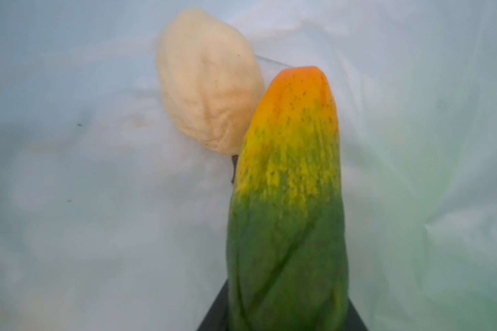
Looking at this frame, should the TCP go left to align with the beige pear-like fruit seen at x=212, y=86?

yes

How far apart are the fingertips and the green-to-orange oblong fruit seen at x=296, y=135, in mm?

61mm

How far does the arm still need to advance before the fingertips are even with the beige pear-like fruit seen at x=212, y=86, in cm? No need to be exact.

6cm

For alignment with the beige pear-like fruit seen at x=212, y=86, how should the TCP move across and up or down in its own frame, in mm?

left: 34mm, up: 66mm

